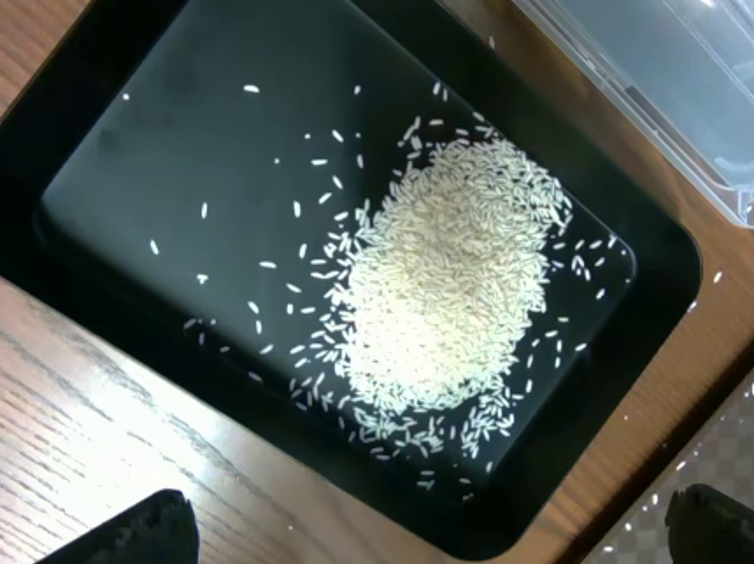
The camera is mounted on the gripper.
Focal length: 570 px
The side of the gripper that the black tray located at <134, 137> is on is the left.
Measured along the approach axis, the fingertips are short of the black tray located at <134, 137> by 18.5 cm.
To line up on the black tray located at <134, 137>, the camera view shows the gripper should go up.
